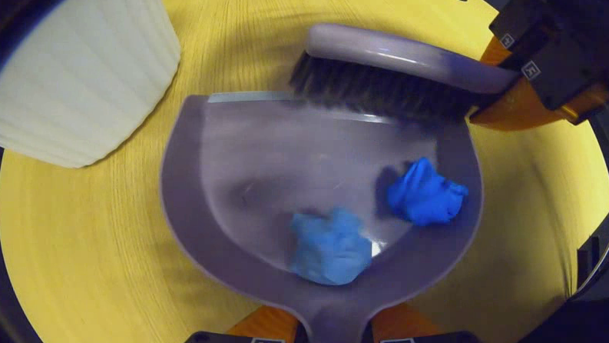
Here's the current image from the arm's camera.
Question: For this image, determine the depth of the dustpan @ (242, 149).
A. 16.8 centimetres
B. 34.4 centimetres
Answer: A. 16.8 centimetres

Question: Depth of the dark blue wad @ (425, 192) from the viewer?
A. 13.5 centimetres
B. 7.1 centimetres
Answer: A. 13.5 centimetres

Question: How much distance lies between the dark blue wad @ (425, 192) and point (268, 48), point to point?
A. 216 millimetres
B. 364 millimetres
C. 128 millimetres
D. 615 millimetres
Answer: A. 216 millimetres

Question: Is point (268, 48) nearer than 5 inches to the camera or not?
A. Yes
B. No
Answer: B. No

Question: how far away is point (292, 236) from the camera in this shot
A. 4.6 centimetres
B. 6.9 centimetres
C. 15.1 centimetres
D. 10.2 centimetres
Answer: C. 15.1 centimetres

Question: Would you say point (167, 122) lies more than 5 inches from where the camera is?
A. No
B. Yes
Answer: B. Yes

